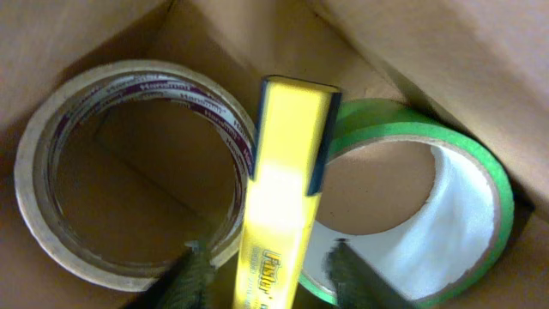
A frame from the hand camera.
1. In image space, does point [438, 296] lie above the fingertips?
no
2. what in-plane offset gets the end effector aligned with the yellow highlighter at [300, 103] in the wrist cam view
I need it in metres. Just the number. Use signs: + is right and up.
0.008, 0.053
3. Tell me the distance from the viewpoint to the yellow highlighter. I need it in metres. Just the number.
0.072
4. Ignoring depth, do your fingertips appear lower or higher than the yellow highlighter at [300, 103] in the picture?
lower
